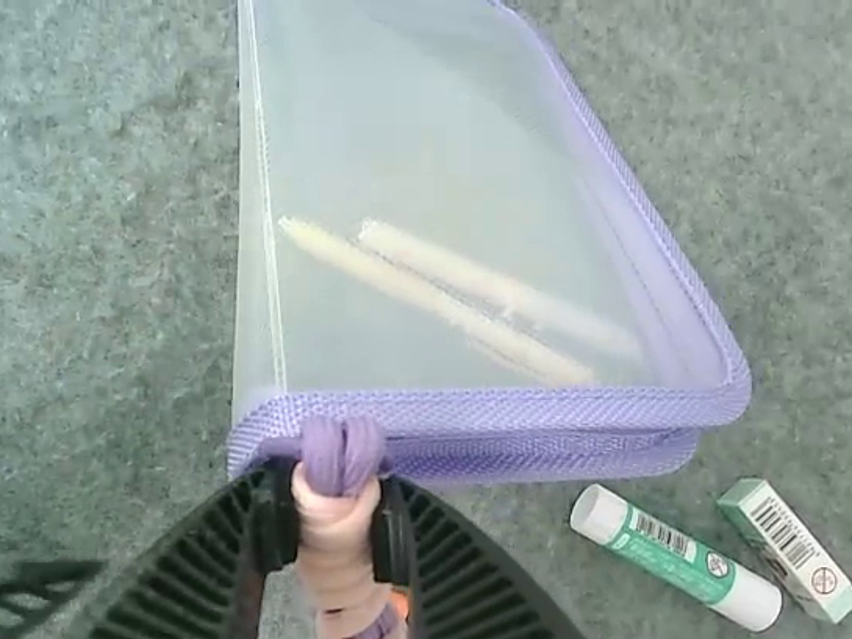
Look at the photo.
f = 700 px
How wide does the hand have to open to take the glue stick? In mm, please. I'd put it at 18 mm.
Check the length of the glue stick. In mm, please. It measures roughly 83 mm.
